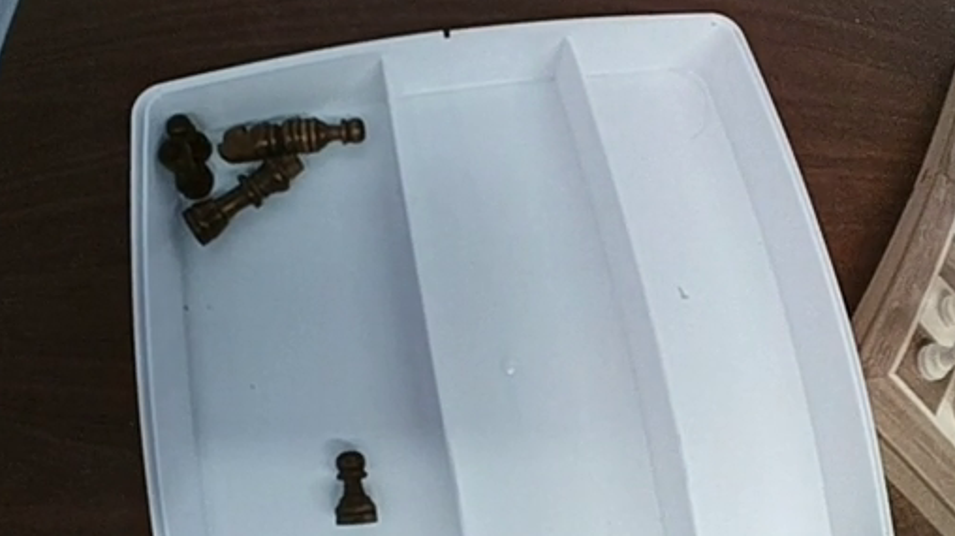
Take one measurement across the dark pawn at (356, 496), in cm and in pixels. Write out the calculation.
Actual size ≈ 2.8 cm
Edge pixels: (356, 450), (356, 525)
Size in pixels = 525 - 450 = 75 px
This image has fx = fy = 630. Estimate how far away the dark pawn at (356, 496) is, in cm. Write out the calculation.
Distance = focal length × actual size / size in pixels = 630 × 2.8 / 75 = 23.5 cm
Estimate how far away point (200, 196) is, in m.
0.266
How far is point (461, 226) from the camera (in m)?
0.262
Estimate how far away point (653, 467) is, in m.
0.234
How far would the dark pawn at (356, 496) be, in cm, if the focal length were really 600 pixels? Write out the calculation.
Distance = focal length × actual size / size in pixels = 600 × 2.8 / 75 = 22.4 cm
